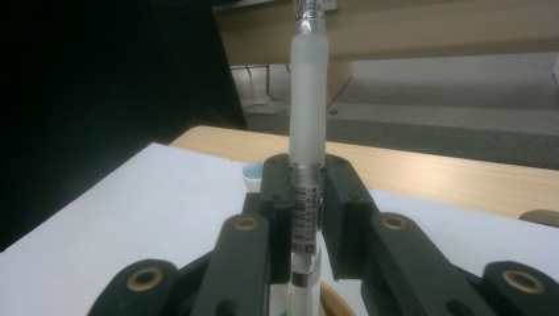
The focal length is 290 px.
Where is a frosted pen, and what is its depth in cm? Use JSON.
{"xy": [309, 42], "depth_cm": 8.6}
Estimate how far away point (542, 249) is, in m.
0.21
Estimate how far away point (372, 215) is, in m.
0.07
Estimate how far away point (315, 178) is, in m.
0.09
